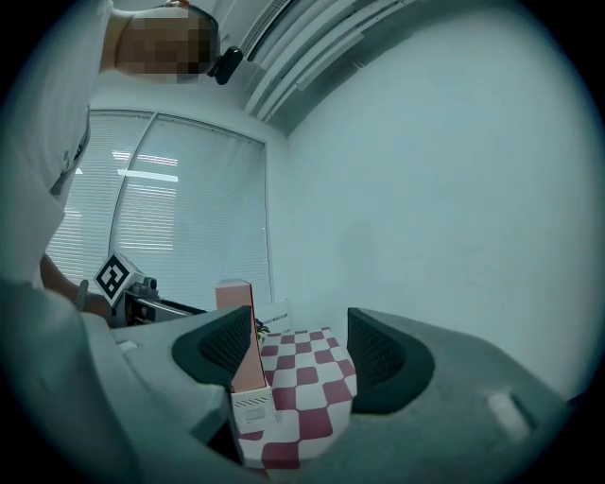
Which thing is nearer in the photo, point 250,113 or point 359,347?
point 359,347

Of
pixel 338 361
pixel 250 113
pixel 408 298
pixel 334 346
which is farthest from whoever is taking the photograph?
pixel 250 113

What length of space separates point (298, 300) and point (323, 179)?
0.966 meters

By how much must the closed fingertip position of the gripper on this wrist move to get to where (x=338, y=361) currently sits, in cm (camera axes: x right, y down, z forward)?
(13.1, 33.4, 25.9)

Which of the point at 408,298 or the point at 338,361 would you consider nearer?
the point at 338,361

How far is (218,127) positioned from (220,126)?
1.8 centimetres

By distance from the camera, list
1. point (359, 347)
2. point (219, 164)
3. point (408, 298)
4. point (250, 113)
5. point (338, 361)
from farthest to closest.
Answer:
point (250, 113) → point (219, 164) → point (408, 298) → point (338, 361) → point (359, 347)

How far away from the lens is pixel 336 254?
89.7 centimetres

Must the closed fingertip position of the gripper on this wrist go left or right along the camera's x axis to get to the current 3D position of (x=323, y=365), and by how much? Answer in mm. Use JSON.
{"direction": "right", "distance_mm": 81}

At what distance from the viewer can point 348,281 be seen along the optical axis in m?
0.816

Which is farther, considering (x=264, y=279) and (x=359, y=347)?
(x=264, y=279)

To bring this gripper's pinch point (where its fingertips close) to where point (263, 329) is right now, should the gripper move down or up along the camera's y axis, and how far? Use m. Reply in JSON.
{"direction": "down", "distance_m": 0.332}

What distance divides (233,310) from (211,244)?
3.089 ft

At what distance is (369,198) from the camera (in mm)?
756

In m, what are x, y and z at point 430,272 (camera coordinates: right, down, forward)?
(0.587, 0.147, 0.502)

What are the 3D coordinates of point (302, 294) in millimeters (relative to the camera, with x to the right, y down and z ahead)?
(17, 429, 1082)

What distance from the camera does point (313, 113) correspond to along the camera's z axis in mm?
1139

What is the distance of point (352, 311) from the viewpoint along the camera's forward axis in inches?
3.40

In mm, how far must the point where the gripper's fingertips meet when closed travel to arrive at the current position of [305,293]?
1013

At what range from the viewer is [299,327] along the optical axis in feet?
3.438

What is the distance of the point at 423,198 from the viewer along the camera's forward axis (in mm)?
544

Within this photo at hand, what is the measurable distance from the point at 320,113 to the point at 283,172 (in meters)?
0.669

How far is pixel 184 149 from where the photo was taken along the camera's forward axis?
782mm

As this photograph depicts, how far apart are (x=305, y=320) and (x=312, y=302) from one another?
180mm

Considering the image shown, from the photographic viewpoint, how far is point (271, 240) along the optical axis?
3.601ft

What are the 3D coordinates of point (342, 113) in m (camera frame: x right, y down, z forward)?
(0.339, -0.999, 0.892)
